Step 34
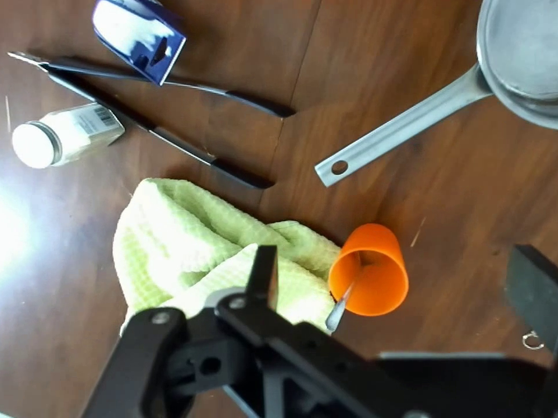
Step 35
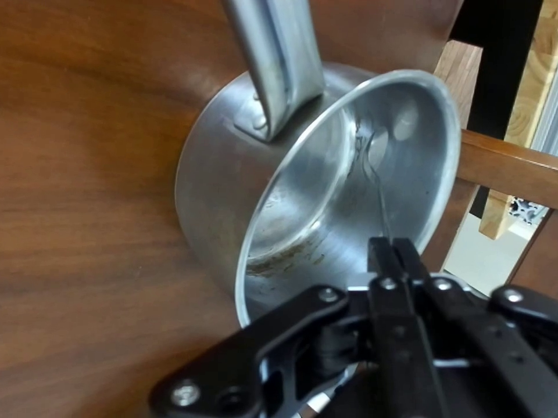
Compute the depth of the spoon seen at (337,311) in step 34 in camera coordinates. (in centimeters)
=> Approx. 41.2 centimeters
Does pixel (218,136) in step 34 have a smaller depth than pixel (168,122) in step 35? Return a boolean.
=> False
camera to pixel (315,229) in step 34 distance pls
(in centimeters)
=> Approx. 48.9 centimeters
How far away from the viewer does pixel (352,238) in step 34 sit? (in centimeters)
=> Approx. 43.3 centimeters
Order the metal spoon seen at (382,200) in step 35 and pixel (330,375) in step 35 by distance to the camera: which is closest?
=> Pixel (330,375) in step 35
